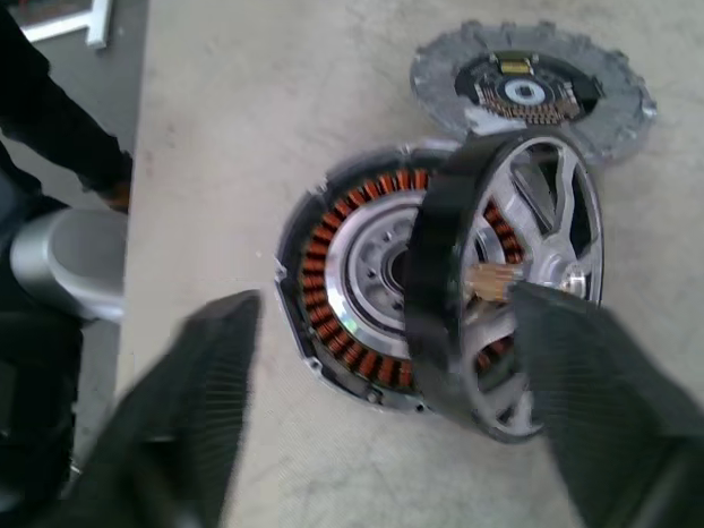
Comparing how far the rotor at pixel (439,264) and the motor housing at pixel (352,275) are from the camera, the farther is the motor housing.
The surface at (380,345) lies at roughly 0.151 meters from the camera.
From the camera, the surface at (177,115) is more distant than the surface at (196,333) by 0.160 meters.
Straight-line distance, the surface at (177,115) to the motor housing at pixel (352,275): 0.151 meters.
